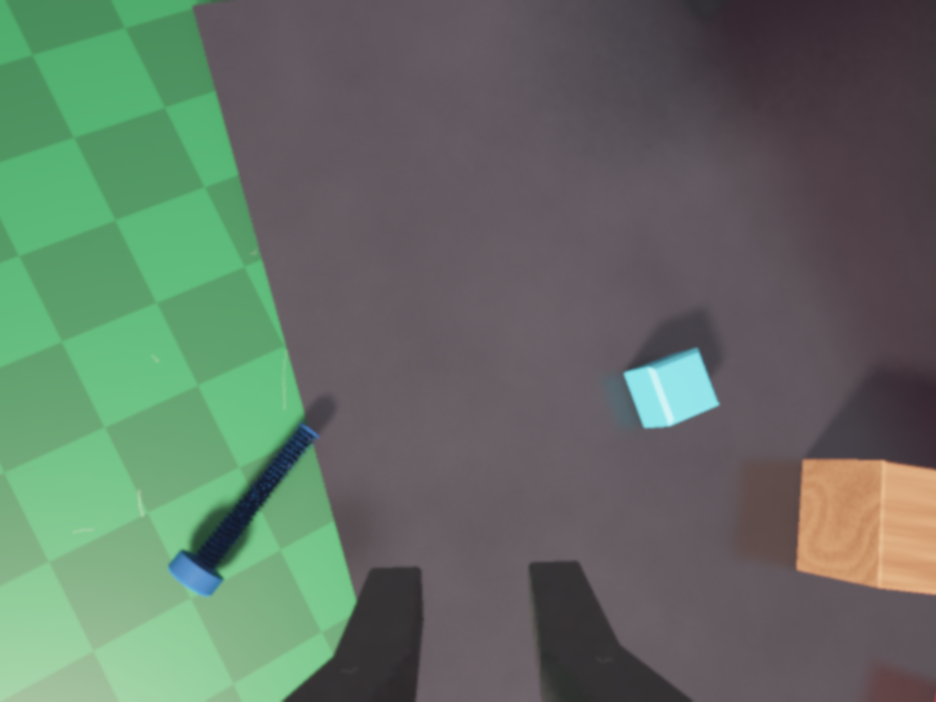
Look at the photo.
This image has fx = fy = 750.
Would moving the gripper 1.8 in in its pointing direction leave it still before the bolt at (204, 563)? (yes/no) Yes.
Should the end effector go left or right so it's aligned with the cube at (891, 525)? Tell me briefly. The cube at (891, 525) lies to the gripper's right.
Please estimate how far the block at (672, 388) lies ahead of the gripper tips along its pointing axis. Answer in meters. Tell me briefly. The axial distance from the jaws to the block at (672, 388) is 0.138 m.
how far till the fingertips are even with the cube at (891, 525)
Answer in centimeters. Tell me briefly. The approach-axis offset between the TCP and the cube at (891, 525) is 11.9 cm.
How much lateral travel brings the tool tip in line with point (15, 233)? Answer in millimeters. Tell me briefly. Laterally, point (15, 233) lies away from the gripper tips by 135 mm left.
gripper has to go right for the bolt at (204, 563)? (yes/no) No.
